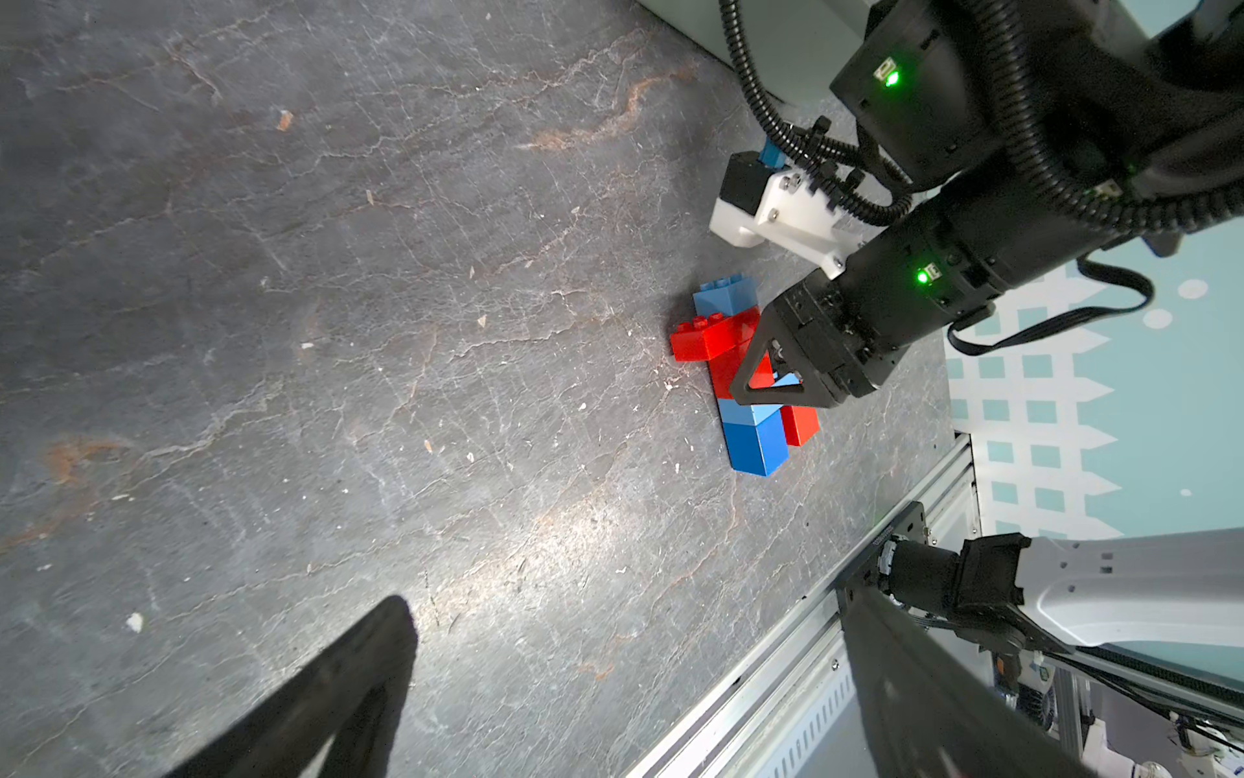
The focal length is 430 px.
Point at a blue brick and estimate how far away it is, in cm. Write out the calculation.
Location: (758, 449)
Edges: (729, 453), (785, 442)
Size in the image = √((785 − 729)² + (453 − 442)²) = 57 px
Real size ≈ 4.3 cm
Distance from the camera = focal length × real size ÷ size in the image = 430 × 4.3 ÷ 57 = 32.4 cm
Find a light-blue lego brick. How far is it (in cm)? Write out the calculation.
Location: (727, 295)
Edges: (694, 306), (755, 288)
Size in the image = √((755 − 694)² + (306 − 288)²) = 64 px
Real size ≈ 4.5 cm
Distance from the camera = focal length × real size ÷ size in the image = 430 × 4.5 ÷ 64 = 30.2 cm
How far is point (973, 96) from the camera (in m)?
0.159
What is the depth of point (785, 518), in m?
0.384
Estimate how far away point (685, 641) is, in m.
0.309
